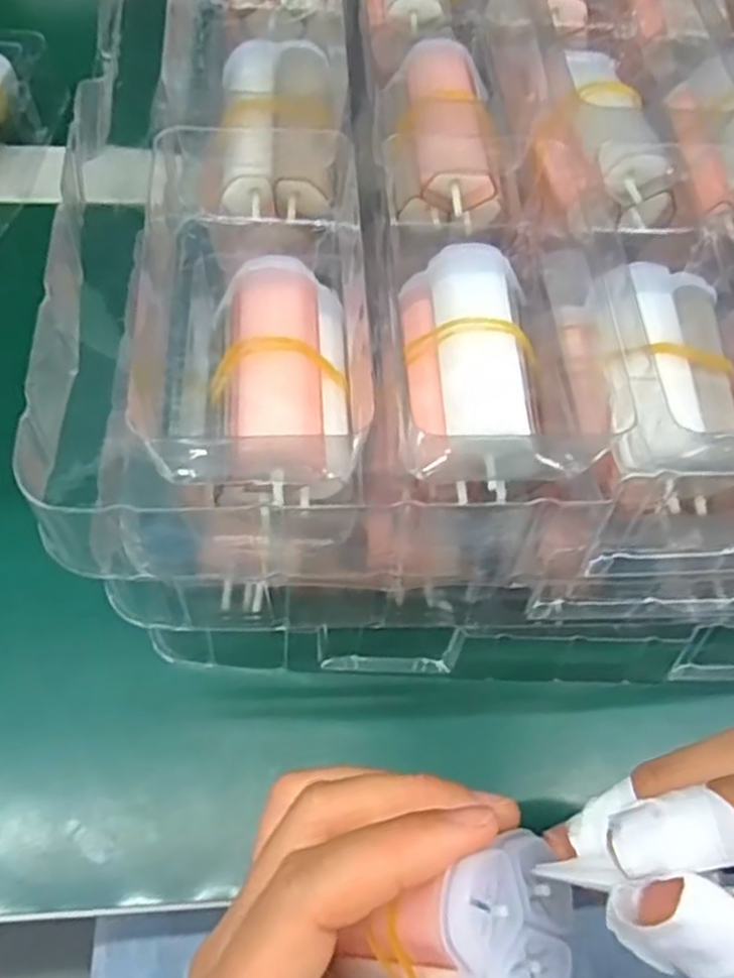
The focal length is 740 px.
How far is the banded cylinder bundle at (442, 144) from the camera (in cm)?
24.5
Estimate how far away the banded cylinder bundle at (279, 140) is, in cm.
23.5
